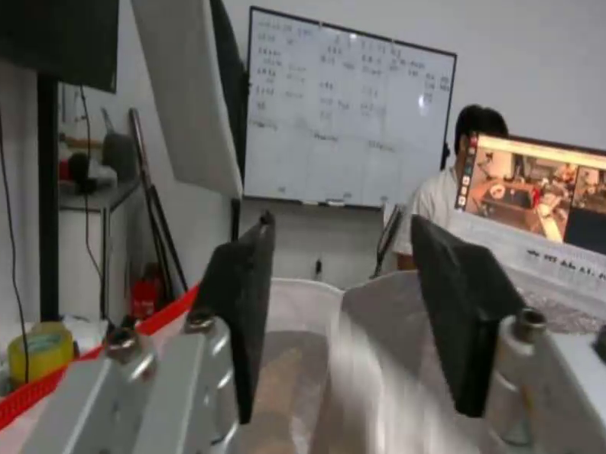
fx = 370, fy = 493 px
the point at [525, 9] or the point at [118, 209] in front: The point at [118, 209]
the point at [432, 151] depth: 3.14 m
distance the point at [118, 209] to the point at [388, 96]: 2.04 m
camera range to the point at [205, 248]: 3.06 m
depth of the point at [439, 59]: 3.00 m
